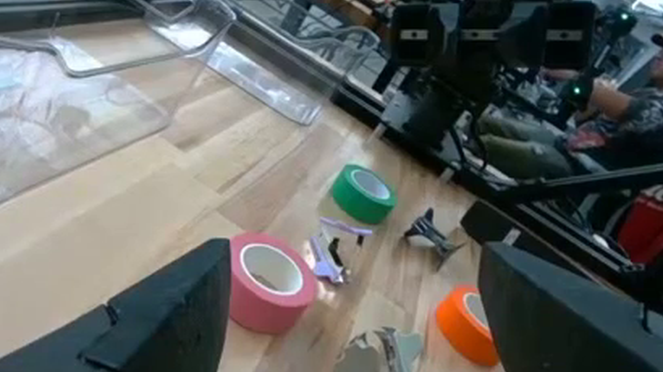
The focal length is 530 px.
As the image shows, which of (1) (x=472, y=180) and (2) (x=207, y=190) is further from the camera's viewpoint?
(1) (x=472, y=180)

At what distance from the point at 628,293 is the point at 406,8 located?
0.506 m

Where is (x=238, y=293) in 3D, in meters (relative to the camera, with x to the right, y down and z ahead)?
(-0.054, 0.062, 0.303)

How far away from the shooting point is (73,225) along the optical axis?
0.986 feet

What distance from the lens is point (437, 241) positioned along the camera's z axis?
0.514 metres

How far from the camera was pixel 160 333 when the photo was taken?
6.8 cm

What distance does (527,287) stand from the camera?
0.292ft

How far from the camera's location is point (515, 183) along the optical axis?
2.474ft

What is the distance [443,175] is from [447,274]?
0.254m

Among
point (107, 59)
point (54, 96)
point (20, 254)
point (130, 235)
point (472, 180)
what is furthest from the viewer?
point (472, 180)

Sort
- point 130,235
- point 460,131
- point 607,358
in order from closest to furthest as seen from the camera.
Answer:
1. point 607,358
2. point 130,235
3. point 460,131

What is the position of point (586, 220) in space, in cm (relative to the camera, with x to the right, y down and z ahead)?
(39.4, 5.4, 82.5)

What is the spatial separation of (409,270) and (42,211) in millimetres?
295

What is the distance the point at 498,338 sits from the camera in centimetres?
10.0

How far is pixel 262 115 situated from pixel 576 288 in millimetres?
512

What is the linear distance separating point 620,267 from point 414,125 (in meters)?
0.350

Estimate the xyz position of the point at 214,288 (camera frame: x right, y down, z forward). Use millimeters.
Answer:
(-20, 18, 90)

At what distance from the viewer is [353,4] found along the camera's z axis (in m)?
1.810

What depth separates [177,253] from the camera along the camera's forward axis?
12.88 inches

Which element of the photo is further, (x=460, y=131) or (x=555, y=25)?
(x=460, y=131)

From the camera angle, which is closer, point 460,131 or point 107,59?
point 107,59

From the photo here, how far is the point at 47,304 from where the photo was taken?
0.251 metres
